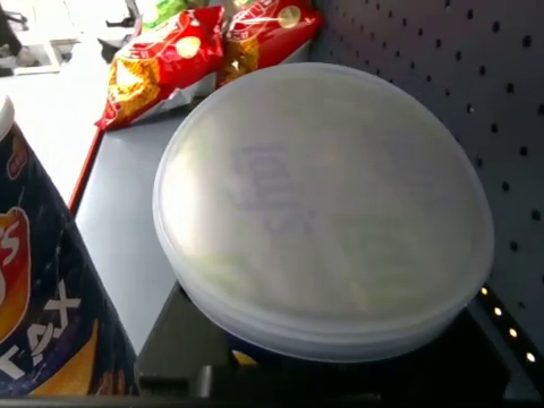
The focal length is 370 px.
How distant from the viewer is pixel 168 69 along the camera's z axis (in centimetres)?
46.7

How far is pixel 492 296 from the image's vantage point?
0.230m

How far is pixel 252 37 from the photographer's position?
19.66 inches

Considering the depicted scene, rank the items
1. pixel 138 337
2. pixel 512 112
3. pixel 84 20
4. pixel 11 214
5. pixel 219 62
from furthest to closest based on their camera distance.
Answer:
pixel 84 20
pixel 219 62
pixel 138 337
pixel 512 112
pixel 11 214

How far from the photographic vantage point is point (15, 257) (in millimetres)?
111

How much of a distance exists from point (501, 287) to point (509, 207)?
0.049 meters

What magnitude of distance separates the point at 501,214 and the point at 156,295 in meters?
0.255

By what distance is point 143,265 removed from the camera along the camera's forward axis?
1.070 ft

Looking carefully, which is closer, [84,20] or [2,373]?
[2,373]

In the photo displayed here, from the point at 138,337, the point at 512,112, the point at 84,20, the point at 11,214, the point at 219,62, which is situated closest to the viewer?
the point at 11,214

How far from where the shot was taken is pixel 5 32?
3098 millimetres

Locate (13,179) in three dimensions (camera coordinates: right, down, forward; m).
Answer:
(-0.075, -0.007, 0.106)

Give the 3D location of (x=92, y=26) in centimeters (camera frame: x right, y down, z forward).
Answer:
(-167.5, -165.3, 340.5)

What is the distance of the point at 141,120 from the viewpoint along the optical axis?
1.683ft

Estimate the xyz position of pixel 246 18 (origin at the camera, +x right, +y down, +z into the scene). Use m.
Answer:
(-0.035, -0.251, 0.500)

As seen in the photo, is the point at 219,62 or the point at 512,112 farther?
the point at 219,62

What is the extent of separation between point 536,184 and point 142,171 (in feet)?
1.218

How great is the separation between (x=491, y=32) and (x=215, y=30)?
0.362 metres

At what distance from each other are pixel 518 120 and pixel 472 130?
0.119ft

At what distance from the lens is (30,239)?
115 mm

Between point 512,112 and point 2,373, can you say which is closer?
point 2,373

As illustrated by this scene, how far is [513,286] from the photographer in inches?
8.35

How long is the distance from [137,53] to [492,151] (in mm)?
427
